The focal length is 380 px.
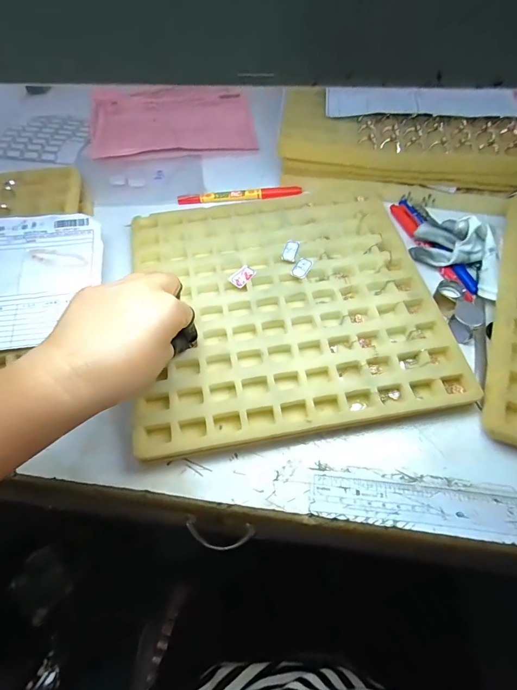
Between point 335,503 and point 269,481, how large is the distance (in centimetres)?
4.9

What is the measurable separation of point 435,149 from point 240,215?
0.703 feet

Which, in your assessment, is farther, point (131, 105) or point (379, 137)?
point (131, 105)

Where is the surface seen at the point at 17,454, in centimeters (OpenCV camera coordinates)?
(-11.8, 5.3, 18.6)

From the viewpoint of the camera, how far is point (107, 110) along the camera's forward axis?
1.750 ft

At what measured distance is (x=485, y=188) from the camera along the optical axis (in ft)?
1.362

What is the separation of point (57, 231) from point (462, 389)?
15.03 inches

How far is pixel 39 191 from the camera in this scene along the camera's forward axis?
1.266ft

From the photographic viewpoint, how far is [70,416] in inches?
7.89

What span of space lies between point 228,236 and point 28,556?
31.06 inches

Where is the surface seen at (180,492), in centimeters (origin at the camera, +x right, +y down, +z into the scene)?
(-5.6, 10.6, 27.3)

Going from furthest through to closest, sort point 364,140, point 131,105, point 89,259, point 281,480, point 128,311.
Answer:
point 131,105 → point 364,140 → point 89,259 → point 281,480 → point 128,311

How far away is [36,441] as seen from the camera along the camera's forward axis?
19.1cm

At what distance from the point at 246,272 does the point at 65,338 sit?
185mm

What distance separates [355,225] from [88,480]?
338 mm

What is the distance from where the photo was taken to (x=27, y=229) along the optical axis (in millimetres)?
354

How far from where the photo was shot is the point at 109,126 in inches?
19.97

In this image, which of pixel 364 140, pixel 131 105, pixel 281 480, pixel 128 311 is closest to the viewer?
pixel 128 311

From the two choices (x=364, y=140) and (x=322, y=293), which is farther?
(x=364, y=140)

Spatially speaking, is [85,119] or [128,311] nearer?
[128,311]

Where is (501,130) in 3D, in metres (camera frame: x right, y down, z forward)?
(0.258, -0.228, 0.403)

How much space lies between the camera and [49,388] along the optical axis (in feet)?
0.636

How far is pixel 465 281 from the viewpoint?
36.3 cm
